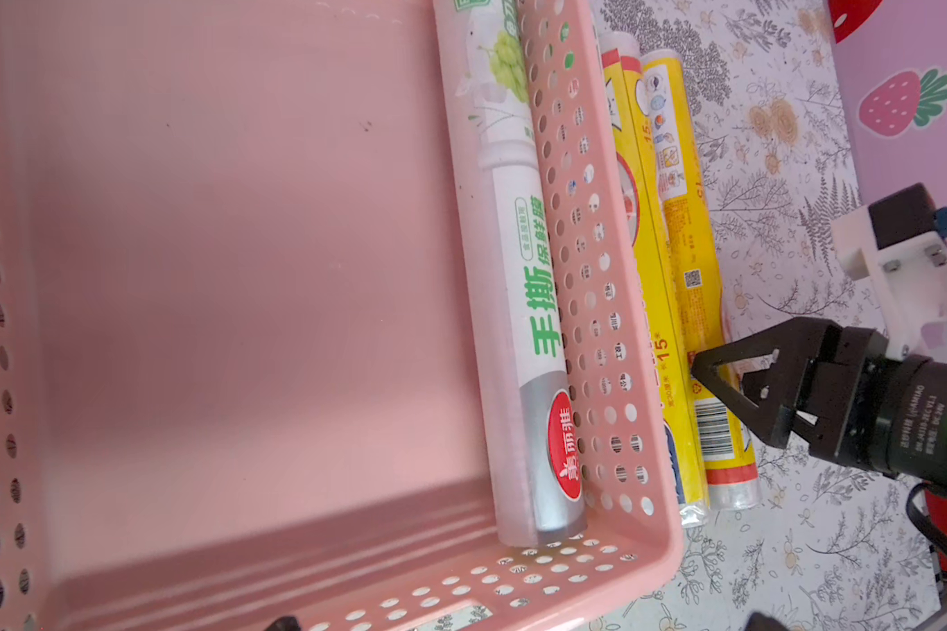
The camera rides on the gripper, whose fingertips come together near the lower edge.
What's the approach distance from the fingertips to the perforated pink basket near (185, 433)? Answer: 10.8 centimetres
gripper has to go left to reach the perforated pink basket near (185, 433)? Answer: Yes
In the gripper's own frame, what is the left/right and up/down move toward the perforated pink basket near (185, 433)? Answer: Left by 15.3 centimetres, then down by 2.9 centimetres
